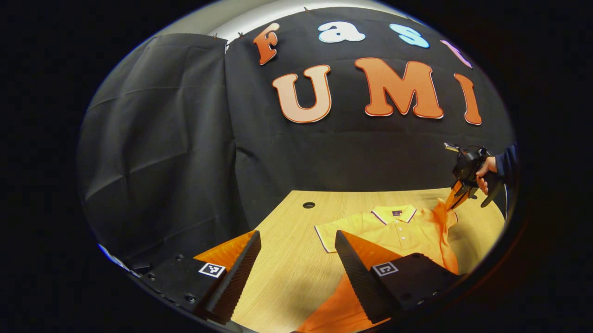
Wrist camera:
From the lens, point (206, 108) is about 575 mm away.
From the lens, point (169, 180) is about 461 mm away.
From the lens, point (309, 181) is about 809 mm away.
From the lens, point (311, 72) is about 563 mm away.
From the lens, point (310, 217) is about 539 mm away.
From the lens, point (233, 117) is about 713 mm away.
